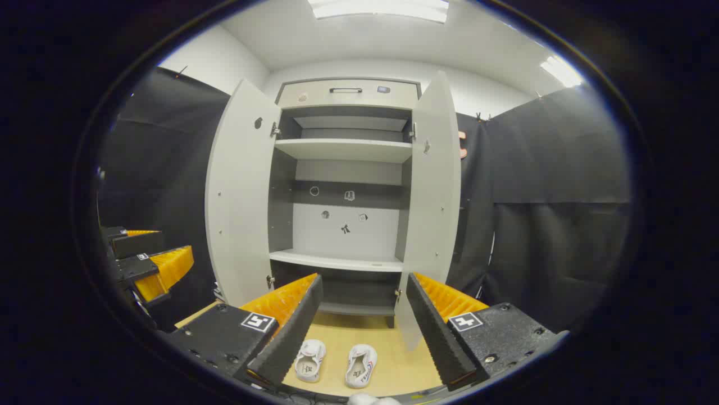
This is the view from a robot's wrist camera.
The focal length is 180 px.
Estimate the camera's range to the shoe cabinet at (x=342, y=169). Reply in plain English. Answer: Depth: 818 millimeters.
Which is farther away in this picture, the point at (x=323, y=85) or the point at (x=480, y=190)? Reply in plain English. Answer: The point at (x=480, y=190), I'd say.
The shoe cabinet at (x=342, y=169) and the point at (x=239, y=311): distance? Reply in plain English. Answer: Just about 799 millimeters.
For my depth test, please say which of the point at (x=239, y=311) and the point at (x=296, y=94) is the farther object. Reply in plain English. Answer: It would be the point at (x=296, y=94).
